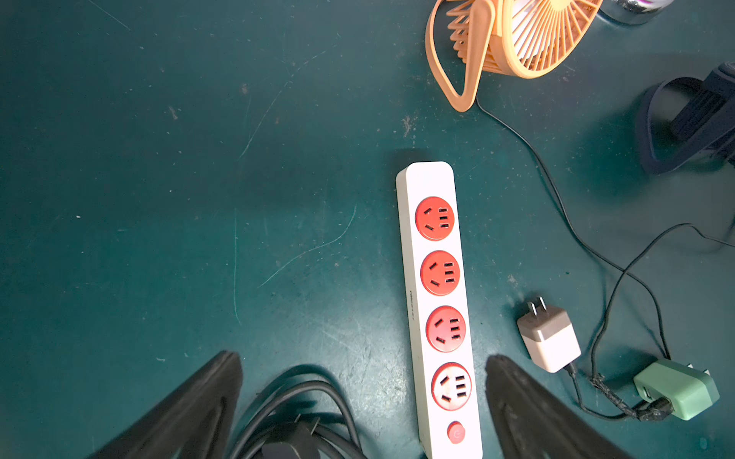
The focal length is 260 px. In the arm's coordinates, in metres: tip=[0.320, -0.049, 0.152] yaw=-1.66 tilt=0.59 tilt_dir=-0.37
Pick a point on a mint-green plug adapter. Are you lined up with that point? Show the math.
Mint-green plug adapter: at (664, 380)
Spot straight below the gripper: (335, 298)
Offset right in the picture ≈ 0.338 m
Offset up in the picture ≈ -0.087 m
Picture right, in the arm's axes = (cos(yaw), sin(yaw)) = (cos(-1.66), sin(-1.66)) = (-0.089, -0.996)
Picture up, in the arm's axes = (-sin(yaw), cos(yaw)) = (0.996, -0.089)
Move = offset right × picture right + offset up × picture up = 0.338 × (-0.089, -0.996) + (-0.087) × (0.996, -0.089) = (-0.117, -0.329) m
New position = tip + move = (0.320, -0.049) + (-0.117, -0.329) = (0.203, -0.378) m
Distance to move = √((-0.117)² + (-0.329)²) = 0.349 m
Lined up (within 0.02 m)? 0.349 ≥ 0.02, so no
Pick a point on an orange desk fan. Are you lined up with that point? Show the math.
Orange desk fan: at (521, 43)
Spot straight below the gripper: (335, 298)
Offset right in the picture ≈ 0.139 m
Offset up in the picture ≈ 0.190 m
Picture right, in the arm's axes = (cos(yaw), sin(yaw)) = (cos(-1.66), sin(-1.66)) = (-0.089, -0.996)
Picture up, in the arm's axes = (-sin(yaw), cos(yaw)) = (0.996, -0.089)
Move = offset right × picture right + offset up × picture up = 0.139 × (-0.089, -0.996) + 0.190 × (0.996, -0.089) = (0.177, -0.155) m
New position = tip + move = (0.320, -0.049) + (0.177, -0.155) = (0.497, -0.204) m
Distance to move = √(0.177² + (-0.155)²) = 0.235 m
Lined up (within 0.02 m)? 0.235 ≥ 0.02, so no
